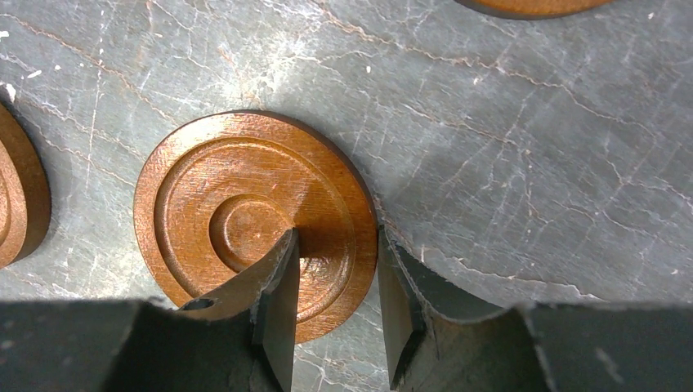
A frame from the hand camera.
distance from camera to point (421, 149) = 13.9 centimeters
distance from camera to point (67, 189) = 17.5 centimeters
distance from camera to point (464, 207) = 14.3 centimeters
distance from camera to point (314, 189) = 14.3 centimeters
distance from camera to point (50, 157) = 17.1 centimeters
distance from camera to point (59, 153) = 16.9 centimeters
